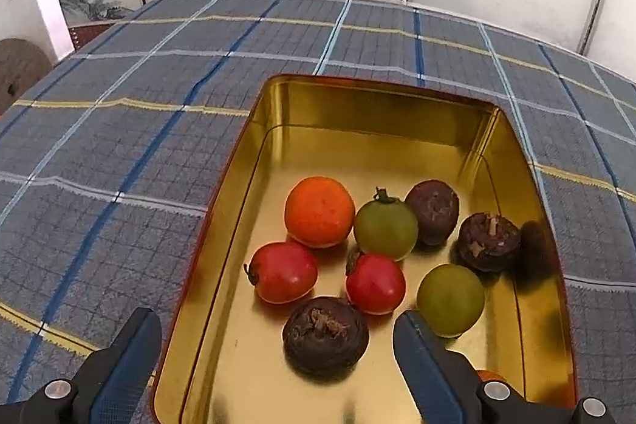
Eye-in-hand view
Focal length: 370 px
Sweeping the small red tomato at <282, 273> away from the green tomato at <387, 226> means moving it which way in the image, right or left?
Left.
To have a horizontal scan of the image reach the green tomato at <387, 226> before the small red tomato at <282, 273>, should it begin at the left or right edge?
Right.
